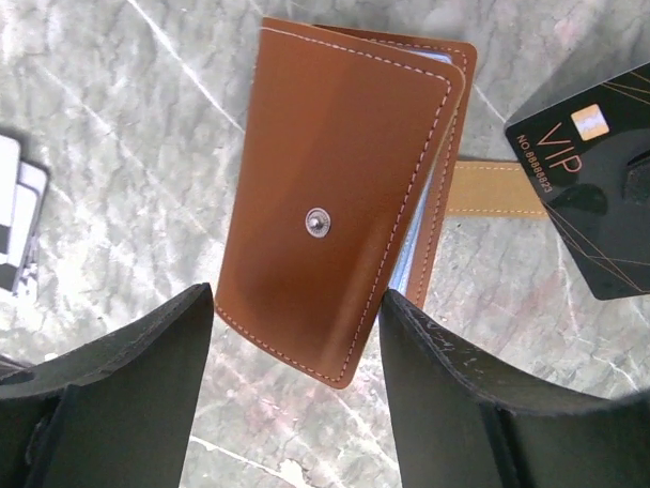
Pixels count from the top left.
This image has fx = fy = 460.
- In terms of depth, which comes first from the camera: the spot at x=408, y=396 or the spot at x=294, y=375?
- the spot at x=408, y=396
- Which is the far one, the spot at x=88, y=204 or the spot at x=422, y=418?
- the spot at x=88, y=204
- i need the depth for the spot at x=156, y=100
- 172 millimetres
